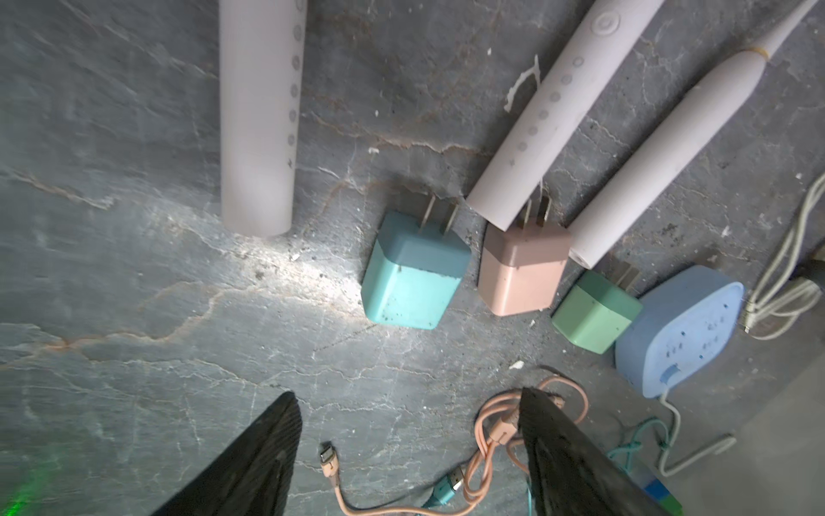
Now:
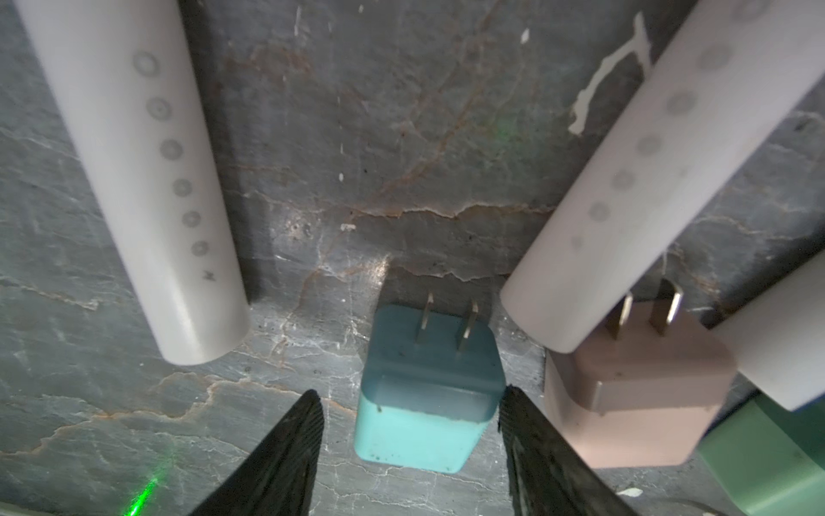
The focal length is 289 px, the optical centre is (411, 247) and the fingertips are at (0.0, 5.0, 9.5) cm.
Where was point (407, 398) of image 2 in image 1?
[418, 259]
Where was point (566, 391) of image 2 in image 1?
[498, 260]
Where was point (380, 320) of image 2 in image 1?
[391, 219]
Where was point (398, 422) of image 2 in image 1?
[409, 281]
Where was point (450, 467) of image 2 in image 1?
[432, 322]
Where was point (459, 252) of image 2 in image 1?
[440, 177]
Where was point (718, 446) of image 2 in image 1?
[561, 314]
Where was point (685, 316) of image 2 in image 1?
[550, 222]
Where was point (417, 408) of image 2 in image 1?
[423, 267]
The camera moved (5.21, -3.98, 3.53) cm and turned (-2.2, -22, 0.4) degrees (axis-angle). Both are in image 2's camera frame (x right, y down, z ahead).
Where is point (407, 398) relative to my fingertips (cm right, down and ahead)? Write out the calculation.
In image 1: (418, 259)
Lens distortion: small
With the camera's turn undone = (418, 259) rotated by (2.2, 22, -0.4) degrees = (536, 248)
Disparity in y = 248 − 398 = -150 px
Pixels from centre = 248 − 247 = 1 px
Depth = (focal length × move down − pixels from centre × move ahead) ÷ disparity = (289 × (-3.98) − 1 × 3.53) ÷ (-150) = (-1150.22 − 3.53) ÷ (-150) = -1153.75 ÷ (-150) = 7.7 cm
Right of the camera ≈ -0.1 cm
Down from the camera ≈ 3.8 cm
From the fingertips = (right, down, depth) − fingertips = (-0.1, 3.8, 7.7) − (0.0, 5.0, 9.5) = (-0.1, -1.2, -1.8) cm
Is that point where the fingertips would close? no
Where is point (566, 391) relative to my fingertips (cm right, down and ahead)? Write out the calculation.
In image 1: (498, 260)
Lens distortion: small
With the camera's turn undone = (498, 260) rotated by (2.2, 22, -0.4) degrees = (643, 249)
Disparity in y = 249 − 391 = -142 px
Pixels from centre = 249 − 247 = 2 px
Depth = (focal length × move down − pixels from centre × move ahead) ÷ disparity = (289 × (-3.98) − 2 × 3.53) ÷ (-142) = (-1150.22 − 7.06) ÷ (-142) = -1157.28 ÷ (-142) = 8.1 cm
Right of the camera ≈ 4.4 cm
Down from the camera ≈ 3.8 cm
From the fingertips = (right, down, depth) − fingertips = (4.4, 3.8, 8.1) − (0.0, 5.0, 9.5) = (4.4, -1.2, -1.4) cm
Is that point where the fingertips would close? maybe
